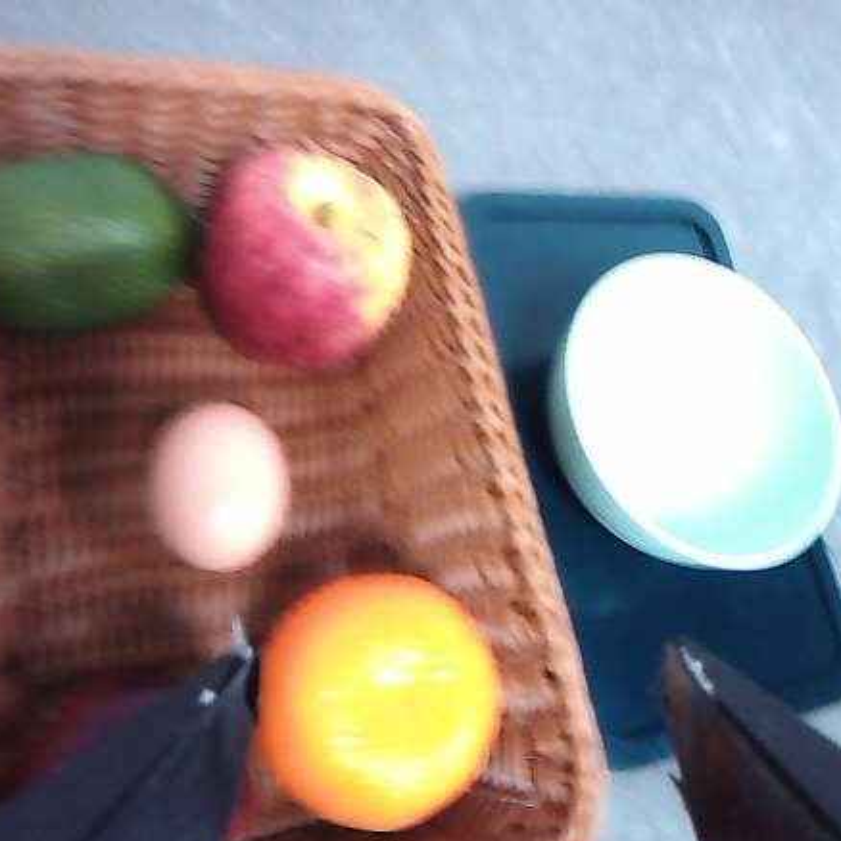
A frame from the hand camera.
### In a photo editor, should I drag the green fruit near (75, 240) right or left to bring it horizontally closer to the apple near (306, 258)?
Right

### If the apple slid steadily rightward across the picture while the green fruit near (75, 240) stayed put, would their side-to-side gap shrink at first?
No

